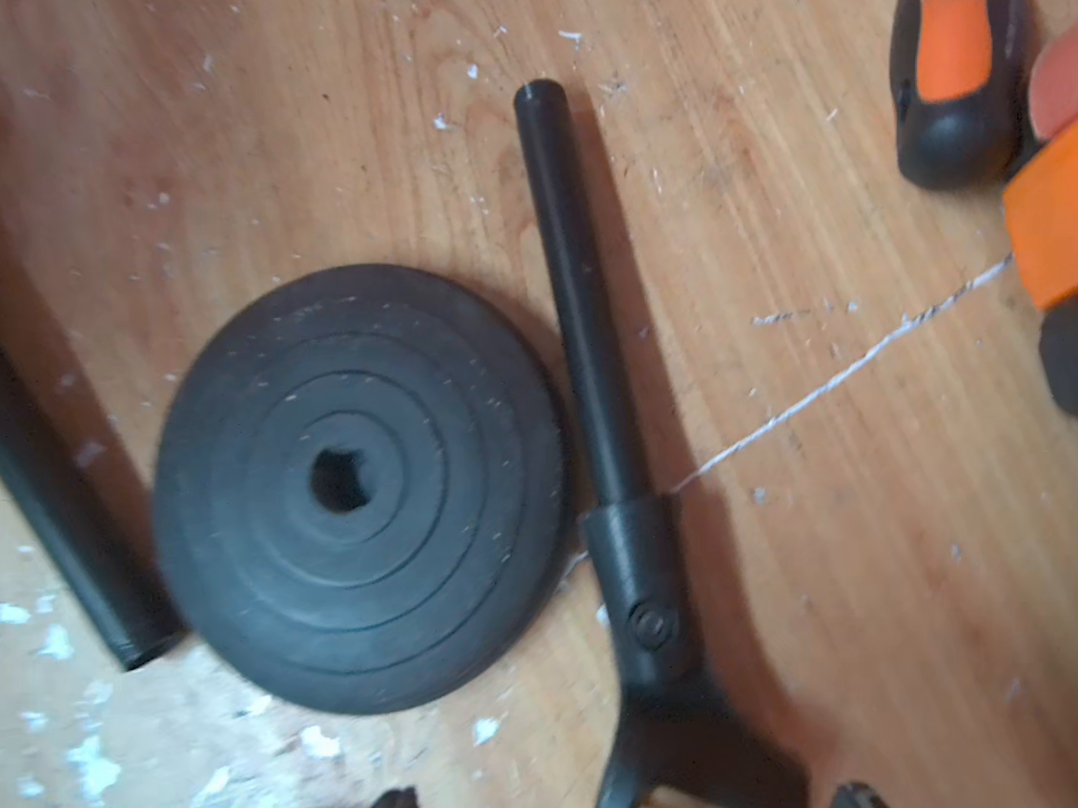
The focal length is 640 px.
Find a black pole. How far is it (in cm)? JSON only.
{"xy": [541, 104], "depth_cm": 17.9}
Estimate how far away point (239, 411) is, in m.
0.164
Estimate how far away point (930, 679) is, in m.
0.175
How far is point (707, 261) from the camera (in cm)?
18.9
